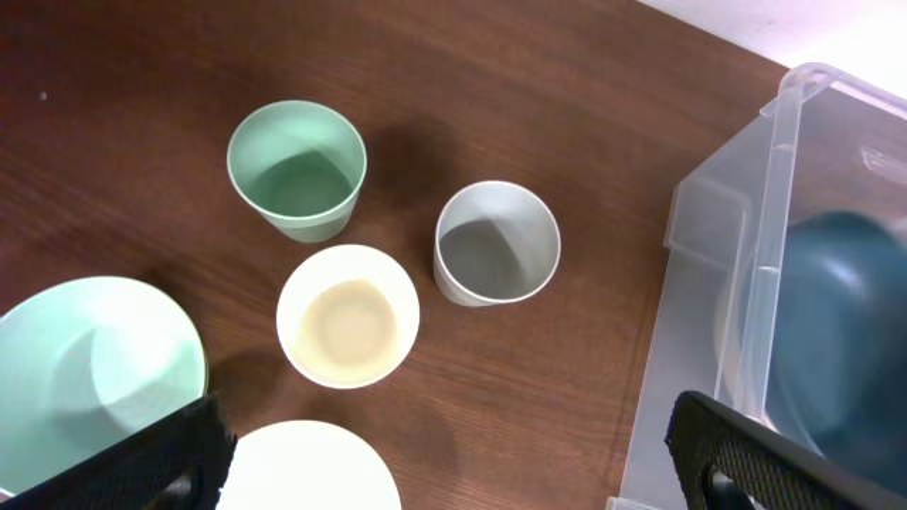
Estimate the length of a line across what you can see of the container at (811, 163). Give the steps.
Physical size ≈ 29.3 cm
Edge pixels: (629, 448), (876, 88)
Size in the image = √((876 - 629)² + (448 - 88)²) = 437 px
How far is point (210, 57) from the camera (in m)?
0.366
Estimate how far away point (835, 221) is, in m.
0.354
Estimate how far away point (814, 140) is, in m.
0.334
